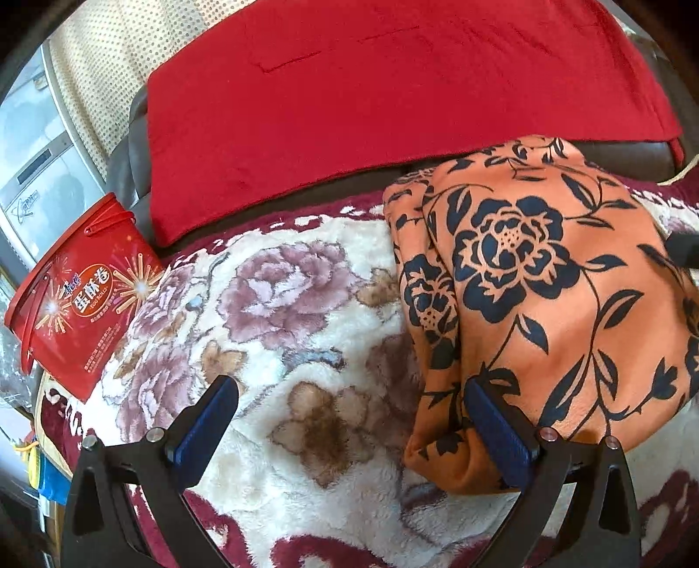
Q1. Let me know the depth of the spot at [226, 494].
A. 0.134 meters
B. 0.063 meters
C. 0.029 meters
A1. A

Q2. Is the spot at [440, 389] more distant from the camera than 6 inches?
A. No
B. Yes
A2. A

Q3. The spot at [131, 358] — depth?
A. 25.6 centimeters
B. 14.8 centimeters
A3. A

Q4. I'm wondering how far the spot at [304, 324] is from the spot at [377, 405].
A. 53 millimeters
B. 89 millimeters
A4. B

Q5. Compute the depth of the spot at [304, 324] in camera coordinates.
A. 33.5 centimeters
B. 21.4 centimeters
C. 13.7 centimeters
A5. B

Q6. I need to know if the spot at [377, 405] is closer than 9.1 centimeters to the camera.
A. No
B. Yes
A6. A

